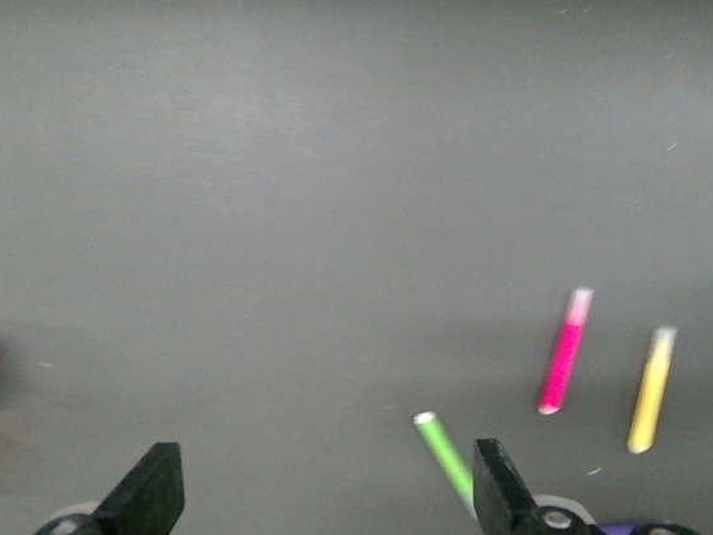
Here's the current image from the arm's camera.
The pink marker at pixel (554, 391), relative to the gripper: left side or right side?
Easy: right.
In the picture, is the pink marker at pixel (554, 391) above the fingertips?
Yes.
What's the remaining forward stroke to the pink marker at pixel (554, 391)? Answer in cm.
Around 34.1 cm forward.
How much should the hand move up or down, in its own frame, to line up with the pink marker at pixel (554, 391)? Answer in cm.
Go 7.8 cm down.
